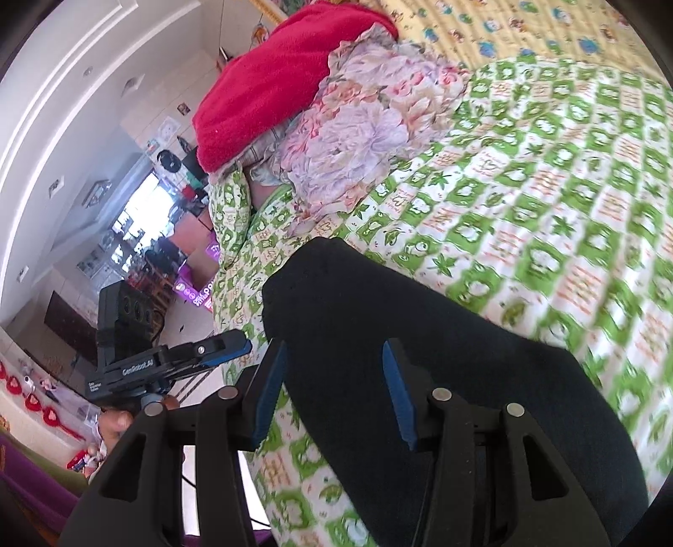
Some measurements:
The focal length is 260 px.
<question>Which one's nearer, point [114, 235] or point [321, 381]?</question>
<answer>point [321, 381]</answer>
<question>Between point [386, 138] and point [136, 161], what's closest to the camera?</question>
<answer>point [386, 138]</answer>
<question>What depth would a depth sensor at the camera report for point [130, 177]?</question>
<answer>approx. 3.09 m</answer>
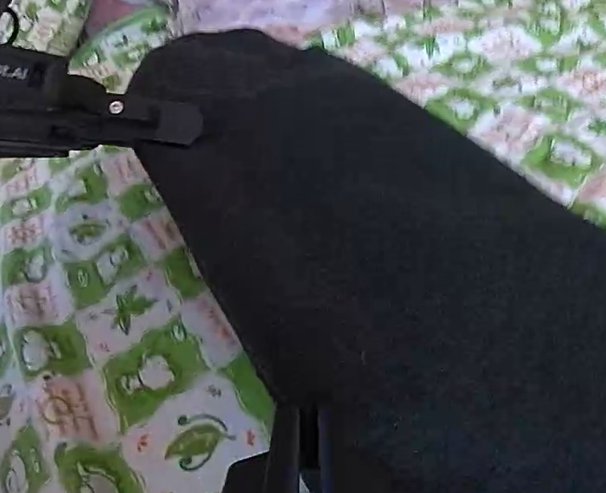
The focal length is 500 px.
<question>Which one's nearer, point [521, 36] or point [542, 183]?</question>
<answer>point [542, 183]</answer>
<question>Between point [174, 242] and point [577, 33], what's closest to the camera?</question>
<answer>point [174, 242]</answer>
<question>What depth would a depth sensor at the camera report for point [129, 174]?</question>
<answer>approx. 0.29 m</answer>
